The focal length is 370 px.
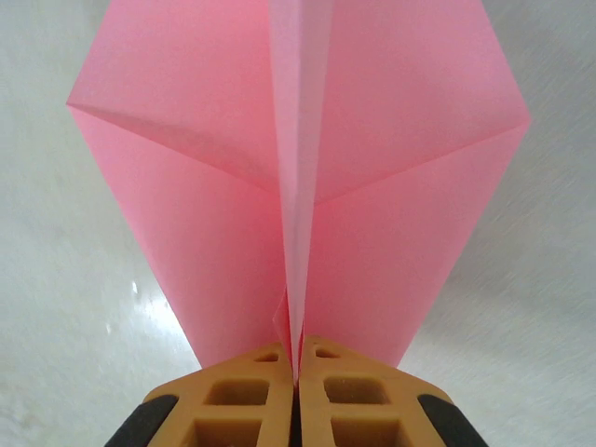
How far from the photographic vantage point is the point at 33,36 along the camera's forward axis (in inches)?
4.82

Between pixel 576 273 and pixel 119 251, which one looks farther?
pixel 119 251

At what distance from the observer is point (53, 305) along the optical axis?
13.6 cm

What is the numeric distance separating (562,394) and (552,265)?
0.042 m

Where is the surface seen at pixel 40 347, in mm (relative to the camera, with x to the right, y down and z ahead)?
(-98, 49, 140)

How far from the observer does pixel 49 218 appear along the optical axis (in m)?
0.131

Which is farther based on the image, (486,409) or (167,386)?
(486,409)

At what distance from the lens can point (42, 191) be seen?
0.130 metres

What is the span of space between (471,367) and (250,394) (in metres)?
0.080

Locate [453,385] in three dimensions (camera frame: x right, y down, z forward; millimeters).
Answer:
(51, 53, 119)

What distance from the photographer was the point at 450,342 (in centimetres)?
11.7

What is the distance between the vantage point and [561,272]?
0.358 feet

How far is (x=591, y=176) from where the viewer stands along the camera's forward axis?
0.104 meters

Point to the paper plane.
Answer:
(391, 206)

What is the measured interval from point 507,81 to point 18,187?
0.164 meters

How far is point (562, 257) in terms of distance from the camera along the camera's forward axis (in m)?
0.109

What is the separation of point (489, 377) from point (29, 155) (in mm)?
173

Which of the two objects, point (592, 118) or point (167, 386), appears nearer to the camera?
point (167, 386)
